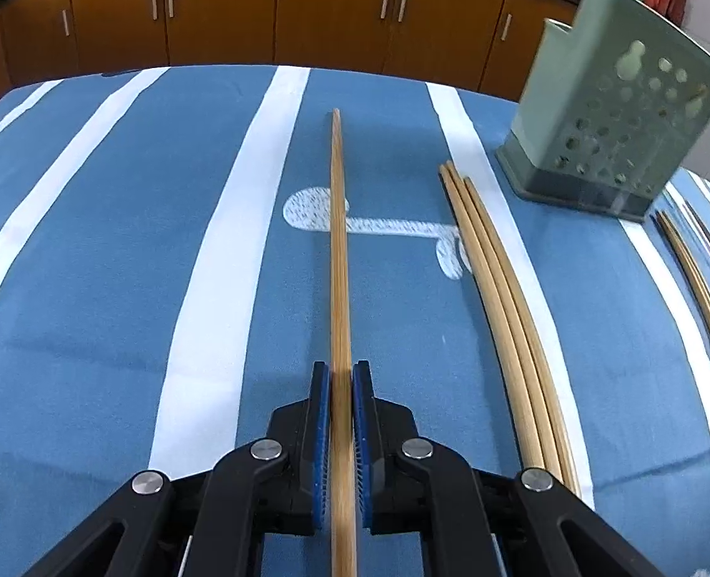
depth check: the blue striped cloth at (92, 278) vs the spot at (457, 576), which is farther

The blue striped cloth at (92, 278), it's more distant.

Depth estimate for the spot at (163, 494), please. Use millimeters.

About 61 mm from the camera.

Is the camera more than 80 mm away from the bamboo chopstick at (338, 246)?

Yes.

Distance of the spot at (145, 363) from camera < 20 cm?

Yes.

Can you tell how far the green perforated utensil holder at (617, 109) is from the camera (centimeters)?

Its depth is about 16.5 cm.

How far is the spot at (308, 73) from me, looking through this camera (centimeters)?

About 29.1 cm from the camera.

